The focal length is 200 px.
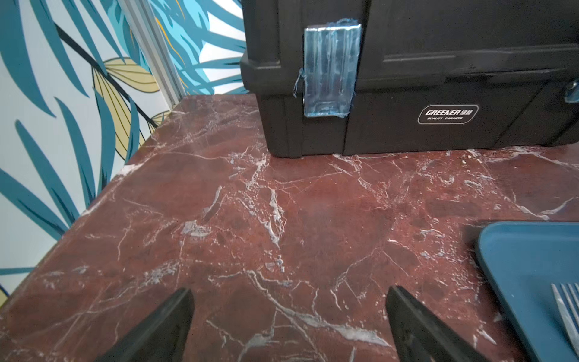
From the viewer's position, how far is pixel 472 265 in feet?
0.553

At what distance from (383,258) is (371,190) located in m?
0.075

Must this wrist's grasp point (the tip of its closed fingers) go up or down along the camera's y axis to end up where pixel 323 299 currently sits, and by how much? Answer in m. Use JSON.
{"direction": "down", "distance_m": 0.036}

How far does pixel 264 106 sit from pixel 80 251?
225 millimetres

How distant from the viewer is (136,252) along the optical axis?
0.635 feet

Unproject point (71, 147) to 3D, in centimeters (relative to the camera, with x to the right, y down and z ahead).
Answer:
(-28.8, -4.1, 26.8)

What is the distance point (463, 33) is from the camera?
16.7cm

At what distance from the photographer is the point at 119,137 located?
33.4 cm

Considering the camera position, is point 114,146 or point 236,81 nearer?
point 114,146

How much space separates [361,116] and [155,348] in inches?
8.92

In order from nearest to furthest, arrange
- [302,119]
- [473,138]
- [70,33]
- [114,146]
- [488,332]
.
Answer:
[488,332] < [302,119] < [473,138] < [70,33] < [114,146]

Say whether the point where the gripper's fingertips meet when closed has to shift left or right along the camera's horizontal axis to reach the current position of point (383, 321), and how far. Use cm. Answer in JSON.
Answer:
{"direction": "right", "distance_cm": 6.8}

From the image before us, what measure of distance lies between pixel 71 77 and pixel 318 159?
0.340 metres

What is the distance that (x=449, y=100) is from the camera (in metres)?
0.205

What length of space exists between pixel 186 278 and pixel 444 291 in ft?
0.689

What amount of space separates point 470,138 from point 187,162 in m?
0.360

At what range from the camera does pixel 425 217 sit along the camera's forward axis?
0.660 feet

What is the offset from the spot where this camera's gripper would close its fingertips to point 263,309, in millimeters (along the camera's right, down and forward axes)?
(-20, 42, 61)

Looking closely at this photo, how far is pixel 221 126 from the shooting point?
0.332 m

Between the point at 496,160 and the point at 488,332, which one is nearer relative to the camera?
the point at 488,332

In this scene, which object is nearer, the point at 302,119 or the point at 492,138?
the point at 302,119

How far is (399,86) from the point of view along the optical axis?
0.626ft

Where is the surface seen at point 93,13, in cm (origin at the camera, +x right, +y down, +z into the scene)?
(-28.2, -22.5, 29.1)

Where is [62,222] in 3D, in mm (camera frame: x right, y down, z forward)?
(-291, 51, 259)

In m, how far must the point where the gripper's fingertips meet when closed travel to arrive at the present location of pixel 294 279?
0.079

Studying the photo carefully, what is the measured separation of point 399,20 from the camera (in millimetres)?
160

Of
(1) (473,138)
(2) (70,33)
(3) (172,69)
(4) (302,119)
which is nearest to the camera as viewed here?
(4) (302,119)
